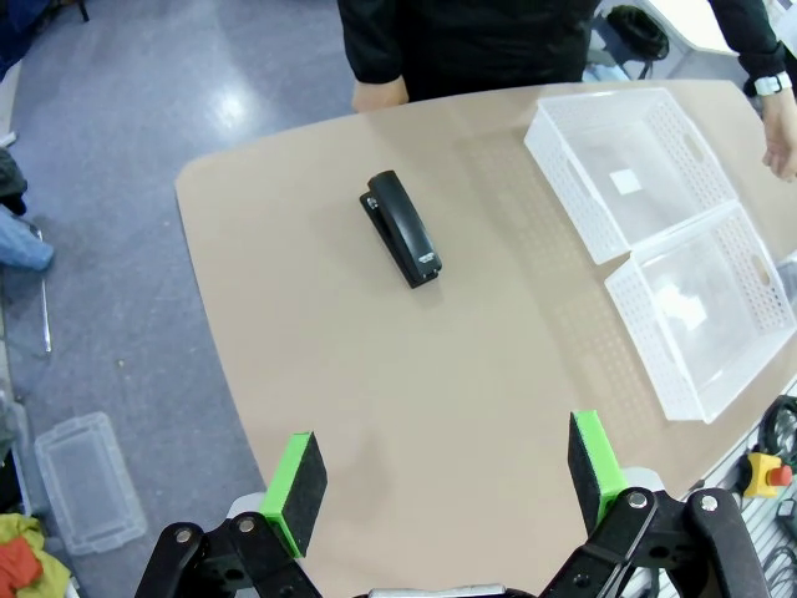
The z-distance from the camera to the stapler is 0.435 meters.
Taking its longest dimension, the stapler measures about 0.117 meters.
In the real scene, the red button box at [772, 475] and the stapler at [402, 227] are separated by 0.760 meters, point to point.
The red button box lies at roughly 0.556 meters from the camera.
